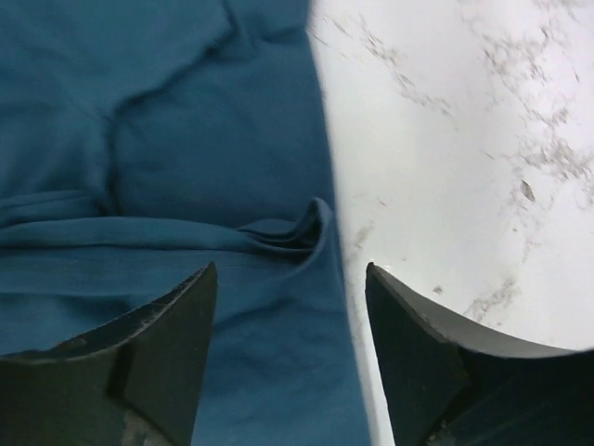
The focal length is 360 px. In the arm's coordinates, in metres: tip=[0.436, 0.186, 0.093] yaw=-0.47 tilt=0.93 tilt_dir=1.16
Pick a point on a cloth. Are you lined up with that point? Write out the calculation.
Cloth: at (163, 146)
Spot straight below the gripper: (296, 269)
Offset right in the picture ≈ -0.084 m
Offset up in the picture ≈ 0.074 m
Picture right, in the arm's axes = (cos(yaw), sin(yaw)) = (cos(-0.47), sin(-0.47)) = (0.892, -0.453)
Picture up, in the arm's axes = (-sin(yaw), cos(yaw)) = (0.453, 0.892)
Move = offset right × picture right + offset up × picture up = -0.084 × (0.892, -0.453) + 0.074 × (0.453, 0.892) = (-0.041, 0.104) m
Goal = tip + move = (0.436, 0.186) + (-0.041, 0.104) = (0.395, 0.290) m
Distance to move = √((-0.041)² + 0.104²) = 0.112 m
Lined up (within 0.02 m)? 0.112 ≥ 0.02, so no
